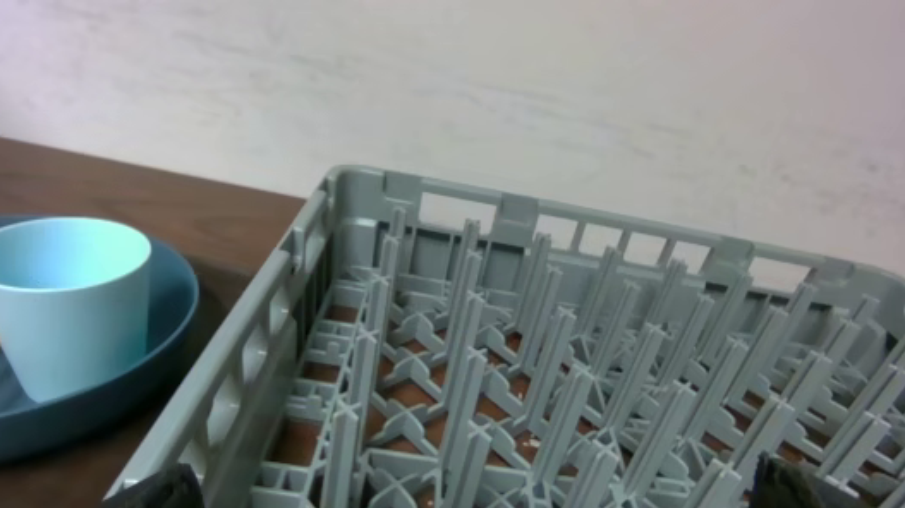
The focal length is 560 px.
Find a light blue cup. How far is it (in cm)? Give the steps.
Position in the image: (54, 268)
Edges: (40, 220), (113, 376)
Size in pixels = √((113 − 40)² + (376 − 220)²) = 172 px
Actual size ≈ 8.9 cm
Distance from the camera = focal length × actual size / size in pixels = 560 × 8.9 / 172 = 29.0 cm
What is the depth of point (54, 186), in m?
0.516
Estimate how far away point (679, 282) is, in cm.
44.6
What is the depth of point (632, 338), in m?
0.448
